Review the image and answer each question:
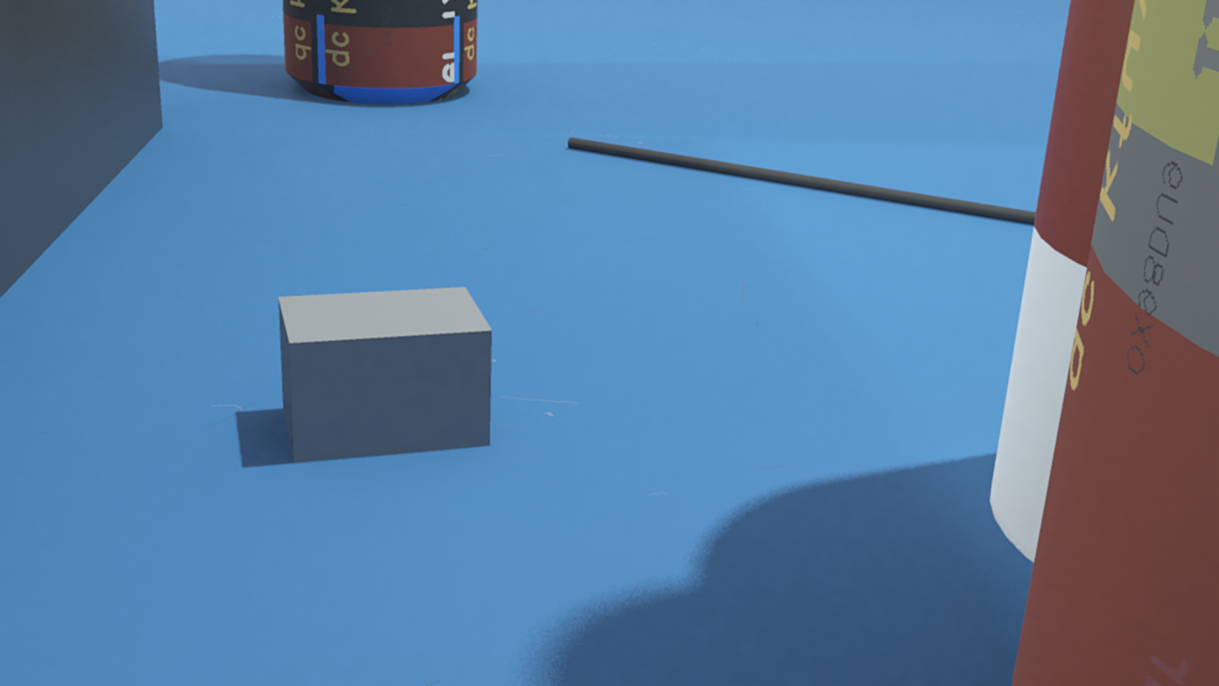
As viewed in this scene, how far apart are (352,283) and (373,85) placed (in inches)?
6.47

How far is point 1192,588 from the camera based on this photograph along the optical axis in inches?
3.50

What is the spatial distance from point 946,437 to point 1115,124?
0.116 meters

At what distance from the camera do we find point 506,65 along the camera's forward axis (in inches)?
19.60

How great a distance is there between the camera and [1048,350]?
172 mm

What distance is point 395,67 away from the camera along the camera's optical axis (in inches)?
16.39

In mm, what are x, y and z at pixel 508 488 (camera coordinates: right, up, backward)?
(-14, -20, -191)

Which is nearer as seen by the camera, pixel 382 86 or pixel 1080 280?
pixel 1080 280

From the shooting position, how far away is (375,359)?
0.193 m

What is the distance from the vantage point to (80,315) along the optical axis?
24.5cm

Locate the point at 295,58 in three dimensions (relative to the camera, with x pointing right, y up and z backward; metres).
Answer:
(-0.096, 0.087, -0.425)

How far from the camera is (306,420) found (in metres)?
0.193

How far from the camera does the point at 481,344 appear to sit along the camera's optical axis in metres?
0.197

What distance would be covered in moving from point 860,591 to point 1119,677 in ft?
0.241

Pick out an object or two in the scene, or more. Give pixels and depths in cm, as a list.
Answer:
- block [384, 373]: 19.4 cm

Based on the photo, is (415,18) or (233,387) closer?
(233,387)

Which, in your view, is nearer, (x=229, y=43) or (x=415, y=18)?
(x=415, y=18)

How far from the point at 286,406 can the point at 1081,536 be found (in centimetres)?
13.2
